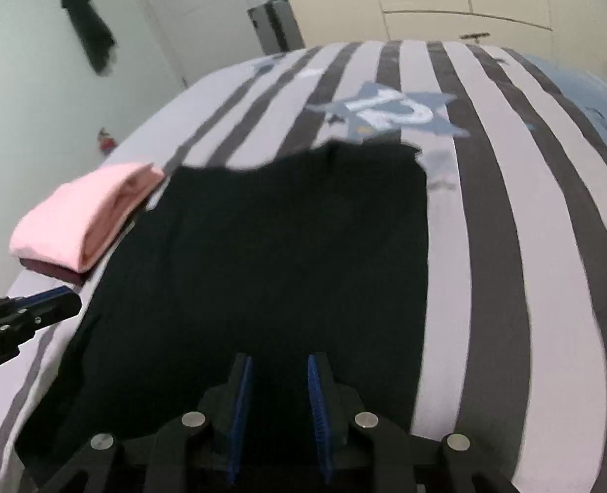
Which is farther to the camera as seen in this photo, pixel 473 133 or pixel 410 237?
pixel 473 133

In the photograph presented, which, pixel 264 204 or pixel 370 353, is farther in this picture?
pixel 264 204

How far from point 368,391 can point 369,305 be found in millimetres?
51

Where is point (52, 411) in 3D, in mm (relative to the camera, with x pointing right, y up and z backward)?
(-212, -134, -161)

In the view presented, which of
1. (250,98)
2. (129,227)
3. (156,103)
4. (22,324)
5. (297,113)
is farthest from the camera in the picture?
(156,103)

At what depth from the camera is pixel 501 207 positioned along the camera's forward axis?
0.199 meters

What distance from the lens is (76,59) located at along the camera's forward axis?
125.5 cm

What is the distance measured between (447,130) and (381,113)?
0.089 meters

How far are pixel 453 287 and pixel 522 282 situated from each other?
0.050 metres

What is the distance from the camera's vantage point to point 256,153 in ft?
1.136

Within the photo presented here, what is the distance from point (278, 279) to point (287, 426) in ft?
0.312

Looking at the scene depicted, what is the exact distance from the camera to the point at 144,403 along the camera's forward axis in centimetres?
15.6

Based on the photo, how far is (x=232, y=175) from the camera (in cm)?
29.4

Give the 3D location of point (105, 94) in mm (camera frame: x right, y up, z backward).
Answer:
(-1284, 1077, -1536)

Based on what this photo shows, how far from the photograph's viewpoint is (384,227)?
20.7 cm

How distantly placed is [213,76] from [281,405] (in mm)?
932

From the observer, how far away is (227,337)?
17.8 centimetres

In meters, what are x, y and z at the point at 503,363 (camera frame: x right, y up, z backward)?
(0.109, -0.058, -0.128)

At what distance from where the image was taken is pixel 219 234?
24.0cm

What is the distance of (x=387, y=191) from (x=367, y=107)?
0.650 feet

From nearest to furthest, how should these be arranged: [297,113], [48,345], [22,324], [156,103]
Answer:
[22,324] < [48,345] < [297,113] < [156,103]

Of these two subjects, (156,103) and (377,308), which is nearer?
(377,308)

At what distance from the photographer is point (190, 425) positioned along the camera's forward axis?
6.7 cm
